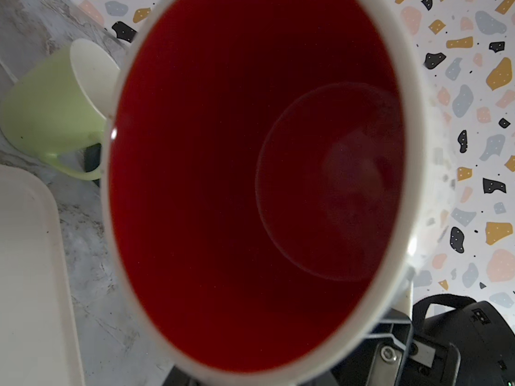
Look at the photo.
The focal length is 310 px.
If the camera had to face the handle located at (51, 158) squarely, which way would it rotate, left or right? Left
To centre the green mug in view, should the wrist camera pan left or right? Left
Which way does the handle travel if it's shoved outward, away from the photo's middle, left or right? Left
